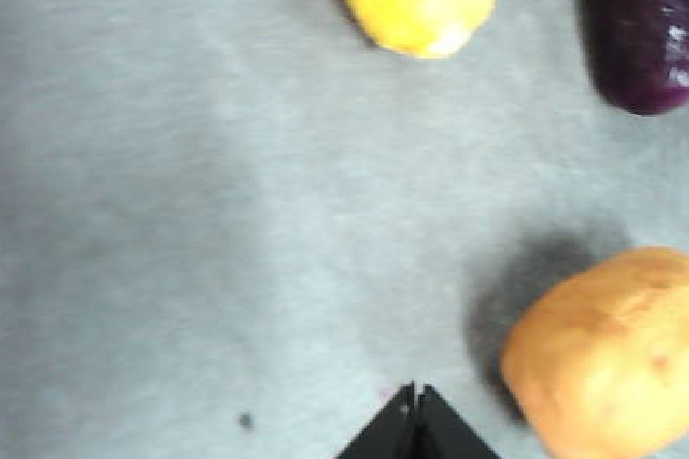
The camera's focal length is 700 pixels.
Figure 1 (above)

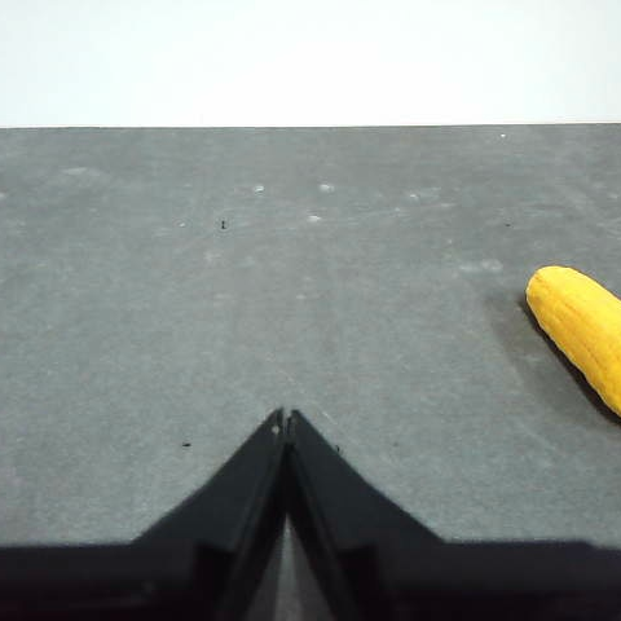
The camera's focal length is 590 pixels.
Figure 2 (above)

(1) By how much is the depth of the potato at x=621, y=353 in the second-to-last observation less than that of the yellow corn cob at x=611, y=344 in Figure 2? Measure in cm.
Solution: 9.0
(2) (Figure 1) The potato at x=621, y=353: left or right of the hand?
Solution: right
